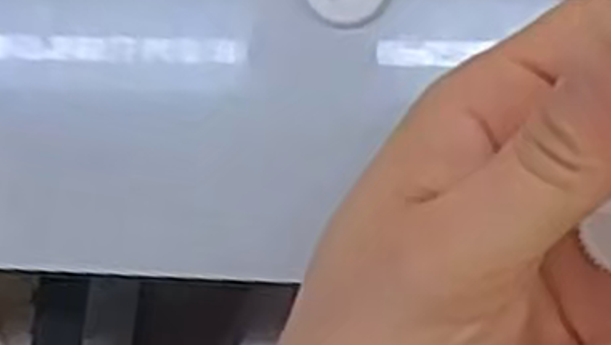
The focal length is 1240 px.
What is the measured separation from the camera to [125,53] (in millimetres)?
310

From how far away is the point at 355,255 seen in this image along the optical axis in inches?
8.85

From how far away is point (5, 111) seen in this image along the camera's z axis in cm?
31.5

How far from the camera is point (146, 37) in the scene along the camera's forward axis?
308mm

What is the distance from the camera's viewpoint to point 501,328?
21.5cm

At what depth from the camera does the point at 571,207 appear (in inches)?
7.96

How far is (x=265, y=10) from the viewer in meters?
0.297

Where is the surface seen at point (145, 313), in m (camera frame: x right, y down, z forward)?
(-0.053, 0.047, 0.423)

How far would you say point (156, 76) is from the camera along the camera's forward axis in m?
0.305

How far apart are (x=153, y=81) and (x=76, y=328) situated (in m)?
0.134

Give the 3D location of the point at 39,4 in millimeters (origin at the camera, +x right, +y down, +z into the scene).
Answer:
(-66, -42, 318)

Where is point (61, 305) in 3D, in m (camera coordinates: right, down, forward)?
(-0.078, 0.043, 0.410)

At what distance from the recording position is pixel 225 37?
301 mm
